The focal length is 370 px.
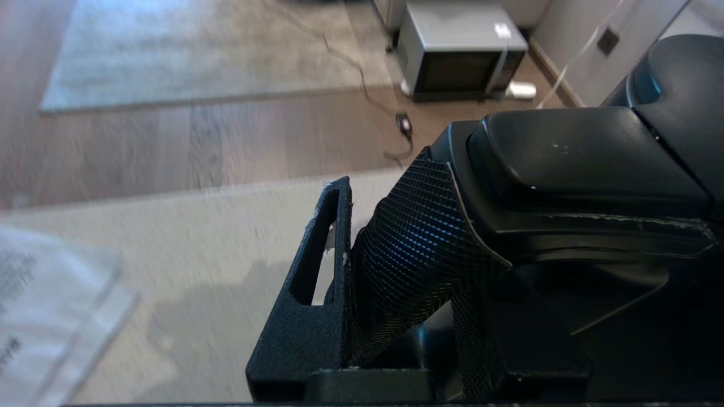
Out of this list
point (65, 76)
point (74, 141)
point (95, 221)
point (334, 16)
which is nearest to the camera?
point (95, 221)

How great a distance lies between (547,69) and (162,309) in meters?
1.99

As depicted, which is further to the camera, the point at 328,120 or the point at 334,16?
the point at 334,16

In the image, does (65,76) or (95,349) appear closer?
(95,349)

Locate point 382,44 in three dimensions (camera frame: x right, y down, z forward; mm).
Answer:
(114, -820, 1862)

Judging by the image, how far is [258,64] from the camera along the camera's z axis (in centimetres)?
173.9

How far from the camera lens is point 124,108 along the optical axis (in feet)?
5.06

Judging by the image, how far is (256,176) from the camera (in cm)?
139.8

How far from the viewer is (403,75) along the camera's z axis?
170.2 cm

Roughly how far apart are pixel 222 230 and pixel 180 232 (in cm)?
4.0

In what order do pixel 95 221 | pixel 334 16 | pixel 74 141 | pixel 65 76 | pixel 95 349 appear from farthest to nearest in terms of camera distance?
pixel 334 16 → pixel 65 76 → pixel 74 141 → pixel 95 221 → pixel 95 349

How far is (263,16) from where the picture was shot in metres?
1.95

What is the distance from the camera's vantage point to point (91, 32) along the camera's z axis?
1.79 meters

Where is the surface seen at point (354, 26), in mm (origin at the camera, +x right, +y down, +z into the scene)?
(-30, -955, 1939)

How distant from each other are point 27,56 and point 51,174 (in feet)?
2.49

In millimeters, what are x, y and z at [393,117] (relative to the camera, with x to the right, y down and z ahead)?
(145, -382, 1597)

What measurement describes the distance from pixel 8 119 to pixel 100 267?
5.597 feet

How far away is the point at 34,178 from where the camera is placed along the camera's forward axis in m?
1.32

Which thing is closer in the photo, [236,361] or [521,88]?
[236,361]

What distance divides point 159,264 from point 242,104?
1397 millimetres

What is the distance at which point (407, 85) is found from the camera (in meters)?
1.66

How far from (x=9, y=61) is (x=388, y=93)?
173.0 cm

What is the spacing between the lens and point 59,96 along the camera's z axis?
1550 millimetres
